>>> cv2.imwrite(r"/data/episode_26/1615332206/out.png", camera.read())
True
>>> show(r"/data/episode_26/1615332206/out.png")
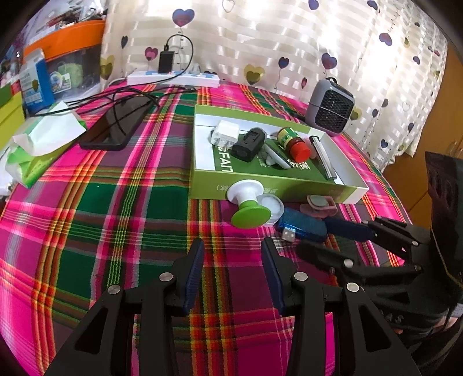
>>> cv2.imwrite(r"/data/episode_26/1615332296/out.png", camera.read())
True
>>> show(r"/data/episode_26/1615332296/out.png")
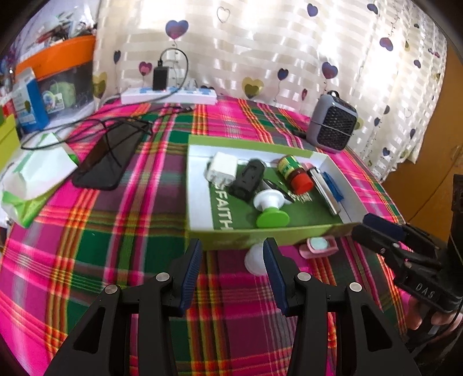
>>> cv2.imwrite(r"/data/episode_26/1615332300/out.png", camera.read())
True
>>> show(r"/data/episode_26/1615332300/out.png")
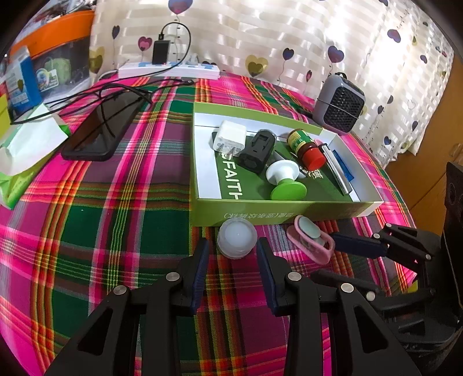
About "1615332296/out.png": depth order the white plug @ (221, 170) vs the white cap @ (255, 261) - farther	The white plug
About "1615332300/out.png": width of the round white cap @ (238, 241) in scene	1.1 inches
